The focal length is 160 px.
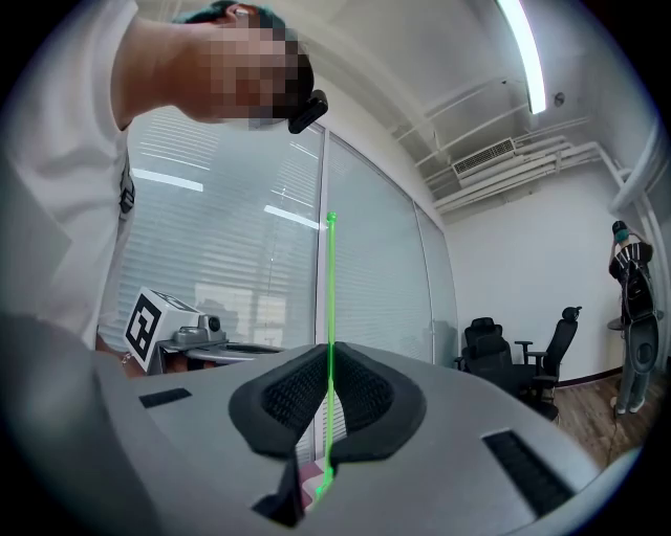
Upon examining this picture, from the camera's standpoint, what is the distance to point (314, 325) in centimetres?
51.9

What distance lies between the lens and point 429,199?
1992mm

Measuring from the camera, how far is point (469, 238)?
200.6 centimetres

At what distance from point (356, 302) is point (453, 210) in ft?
8.940

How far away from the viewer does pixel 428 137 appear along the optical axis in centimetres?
159.2

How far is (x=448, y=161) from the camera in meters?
1.851

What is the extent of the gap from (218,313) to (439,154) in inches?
114.98

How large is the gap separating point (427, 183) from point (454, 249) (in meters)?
1.151

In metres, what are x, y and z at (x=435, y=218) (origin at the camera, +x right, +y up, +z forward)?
(1.404, 0.655, 1.940)

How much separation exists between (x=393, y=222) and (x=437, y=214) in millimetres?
1648

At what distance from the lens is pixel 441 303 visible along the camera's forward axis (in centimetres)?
139.5

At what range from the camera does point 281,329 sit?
1.489 feet

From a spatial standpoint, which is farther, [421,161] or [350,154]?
[421,161]

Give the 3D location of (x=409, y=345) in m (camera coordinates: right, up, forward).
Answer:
(0.465, -0.503, 0.870)

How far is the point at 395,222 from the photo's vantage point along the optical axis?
1.090m

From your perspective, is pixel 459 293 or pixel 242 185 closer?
pixel 242 185

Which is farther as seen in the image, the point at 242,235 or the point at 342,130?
the point at 342,130
